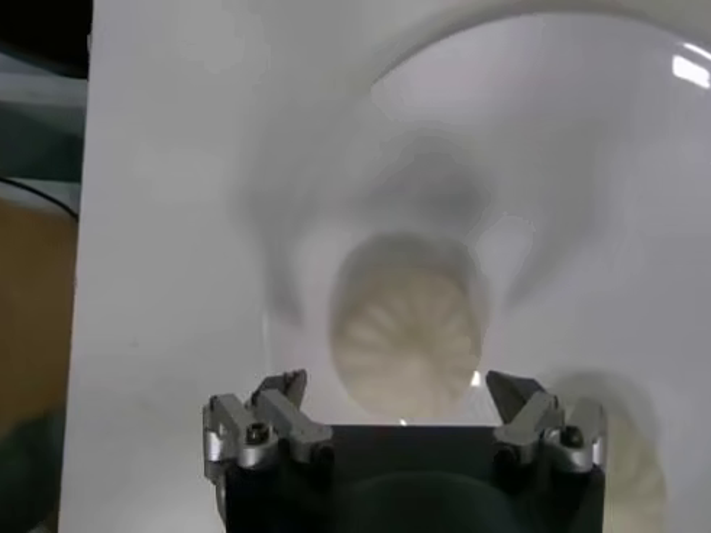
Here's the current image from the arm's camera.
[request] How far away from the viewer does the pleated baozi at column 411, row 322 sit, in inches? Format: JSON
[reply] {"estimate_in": 10.5}
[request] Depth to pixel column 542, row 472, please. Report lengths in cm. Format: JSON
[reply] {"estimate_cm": 14.4}
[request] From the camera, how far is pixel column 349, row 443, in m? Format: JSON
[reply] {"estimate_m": 0.159}
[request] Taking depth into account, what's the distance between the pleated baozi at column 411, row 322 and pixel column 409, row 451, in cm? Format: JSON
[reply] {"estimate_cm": 11.8}
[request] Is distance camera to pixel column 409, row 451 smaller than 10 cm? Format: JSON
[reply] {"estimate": false}
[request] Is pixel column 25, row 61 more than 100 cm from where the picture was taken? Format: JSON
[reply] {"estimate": false}
